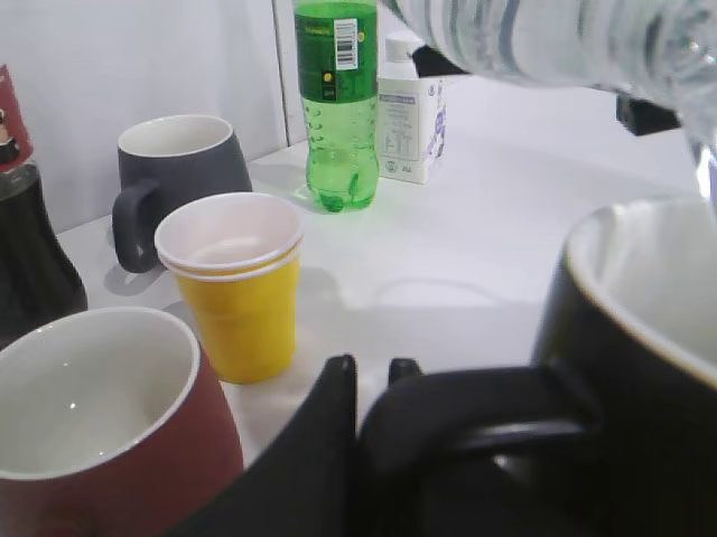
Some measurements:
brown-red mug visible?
Yes.

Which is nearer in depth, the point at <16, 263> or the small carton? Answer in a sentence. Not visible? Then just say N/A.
Between the point at <16, 263> and the small carton, the lens is nearest to the point at <16, 263>.

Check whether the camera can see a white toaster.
No.

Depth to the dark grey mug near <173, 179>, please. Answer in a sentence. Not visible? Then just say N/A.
The dark grey mug near <173, 179> has a depth from the camera of 349 millimeters.

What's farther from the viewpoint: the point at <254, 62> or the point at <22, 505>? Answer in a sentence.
Of the point at <254, 62> and the point at <22, 505>, the camera is farther from the point at <254, 62>.

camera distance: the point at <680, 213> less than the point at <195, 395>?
Yes.

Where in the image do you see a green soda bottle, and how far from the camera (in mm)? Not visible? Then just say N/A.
<335, 100>, 403 millimeters

